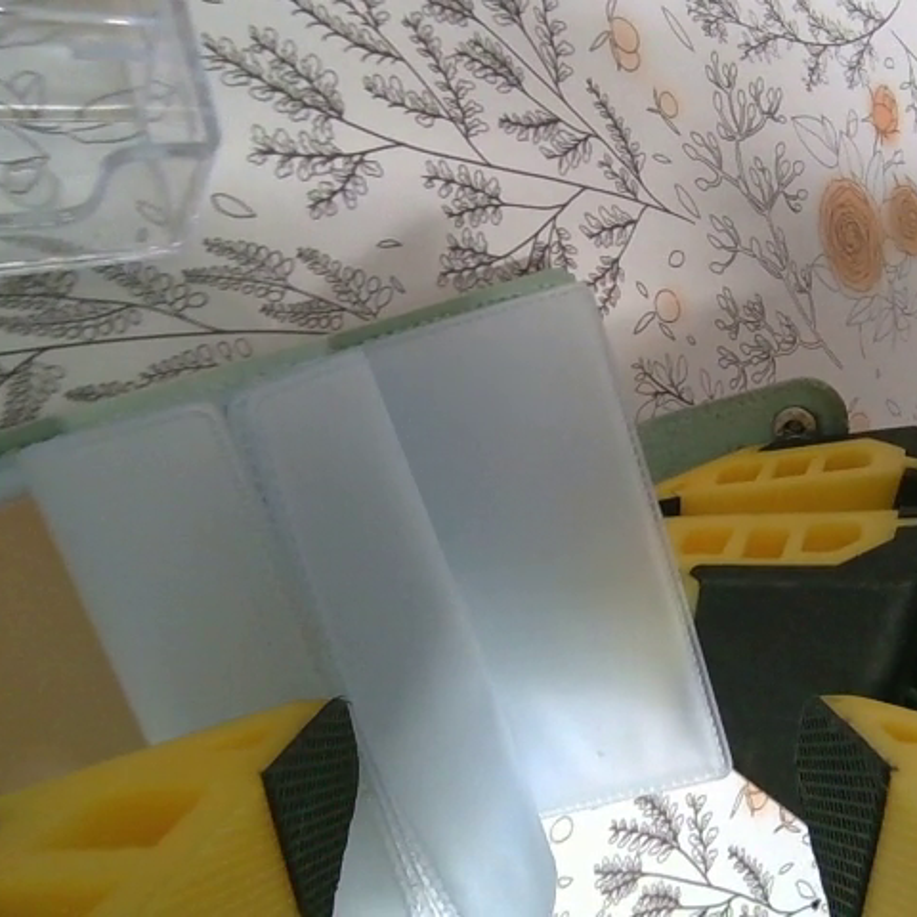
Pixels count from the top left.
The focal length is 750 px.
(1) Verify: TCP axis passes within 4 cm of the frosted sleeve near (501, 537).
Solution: yes
